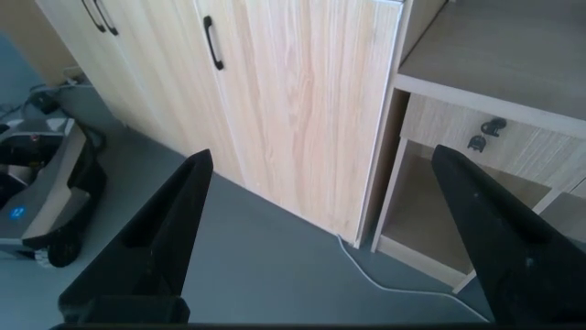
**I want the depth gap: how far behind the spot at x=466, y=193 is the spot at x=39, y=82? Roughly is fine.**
147 cm.

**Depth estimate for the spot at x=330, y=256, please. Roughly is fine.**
103 cm.

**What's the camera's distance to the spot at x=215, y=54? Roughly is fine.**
70 cm.

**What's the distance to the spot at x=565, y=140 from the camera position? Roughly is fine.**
46 cm.

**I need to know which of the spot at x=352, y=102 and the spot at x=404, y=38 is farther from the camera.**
The spot at x=352, y=102.

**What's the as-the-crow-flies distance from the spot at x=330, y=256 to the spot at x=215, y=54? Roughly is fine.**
72 cm.

